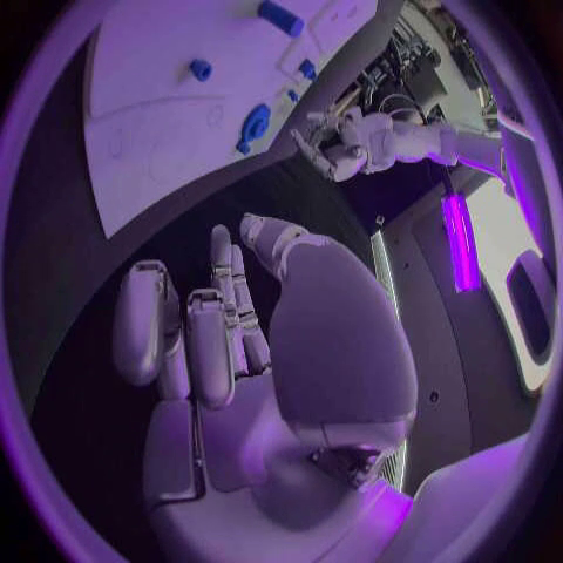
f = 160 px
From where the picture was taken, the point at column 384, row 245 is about 234.7 centimetres away.
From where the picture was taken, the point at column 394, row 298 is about 173.4 centimetres away.
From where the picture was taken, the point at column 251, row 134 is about 21.6 centimetres away.
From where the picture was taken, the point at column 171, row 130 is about 10.5 centimetres away.
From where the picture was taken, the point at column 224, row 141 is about 19.6 centimetres away.
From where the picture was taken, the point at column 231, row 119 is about 16.8 centimetres away.
